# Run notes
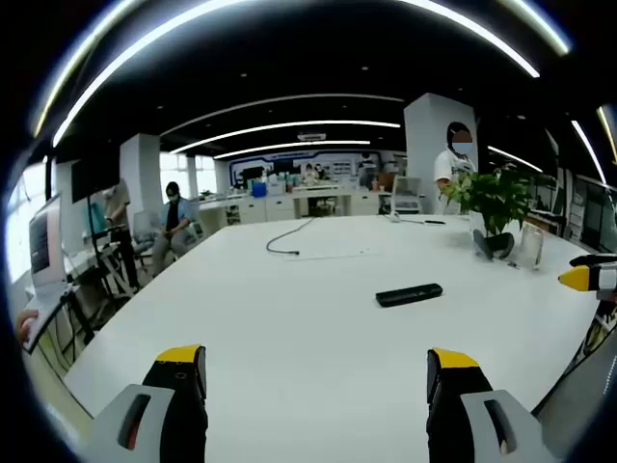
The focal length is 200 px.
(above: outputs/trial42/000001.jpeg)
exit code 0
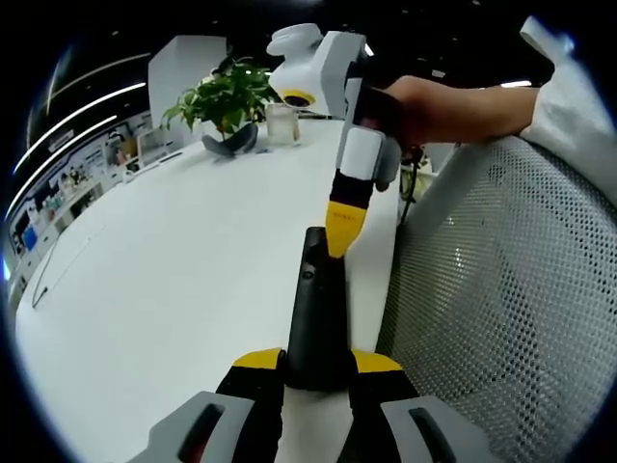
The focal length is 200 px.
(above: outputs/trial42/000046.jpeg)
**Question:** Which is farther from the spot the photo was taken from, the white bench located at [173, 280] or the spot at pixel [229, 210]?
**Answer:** spot at pixel [229, 210]

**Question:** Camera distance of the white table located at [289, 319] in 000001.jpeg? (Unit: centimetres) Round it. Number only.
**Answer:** 36

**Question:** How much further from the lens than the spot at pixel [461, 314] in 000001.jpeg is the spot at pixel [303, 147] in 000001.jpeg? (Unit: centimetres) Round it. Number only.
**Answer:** 422

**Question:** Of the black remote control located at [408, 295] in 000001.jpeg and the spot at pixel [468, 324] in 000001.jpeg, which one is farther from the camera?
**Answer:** black remote control located at [408, 295] in 000001.jpeg

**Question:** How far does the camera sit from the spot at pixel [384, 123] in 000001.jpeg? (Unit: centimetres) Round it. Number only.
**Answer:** 396

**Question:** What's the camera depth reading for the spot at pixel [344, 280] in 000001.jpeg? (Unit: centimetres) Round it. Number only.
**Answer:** 48

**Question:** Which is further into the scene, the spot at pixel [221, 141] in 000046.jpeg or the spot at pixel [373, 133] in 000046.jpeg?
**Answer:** spot at pixel [221, 141] in 000046.jpeg

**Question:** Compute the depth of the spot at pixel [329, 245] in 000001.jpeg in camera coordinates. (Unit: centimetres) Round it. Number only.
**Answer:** 72

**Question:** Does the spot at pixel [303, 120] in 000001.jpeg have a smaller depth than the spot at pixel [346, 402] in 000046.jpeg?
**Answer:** no

